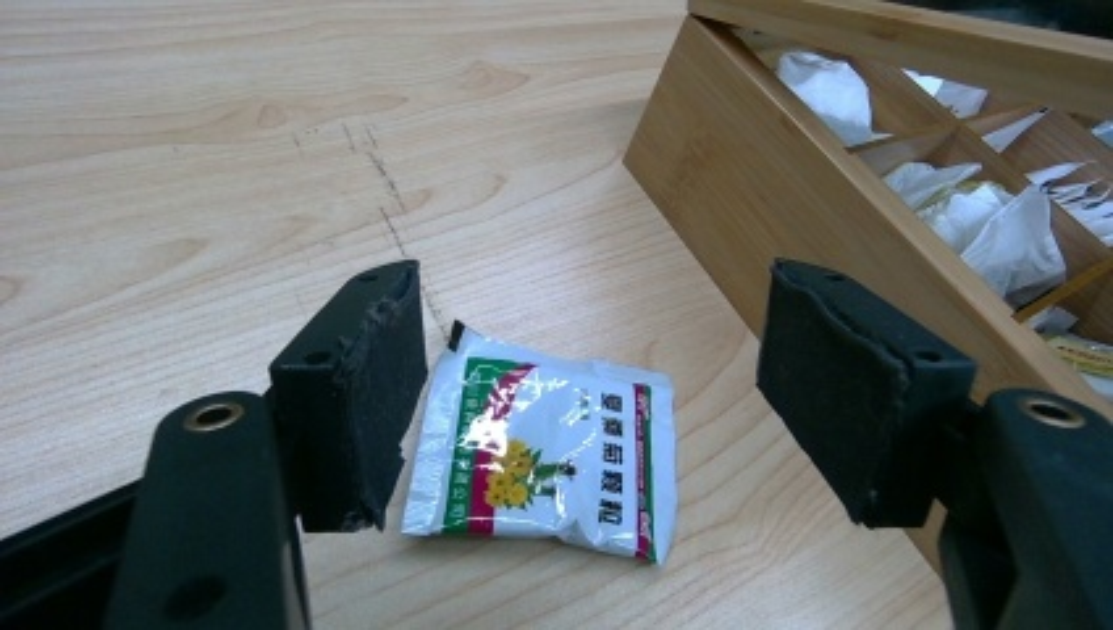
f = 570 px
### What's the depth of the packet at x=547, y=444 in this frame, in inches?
The depth is 6.7 inches.

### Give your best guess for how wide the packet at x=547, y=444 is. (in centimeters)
7.9 centimeters

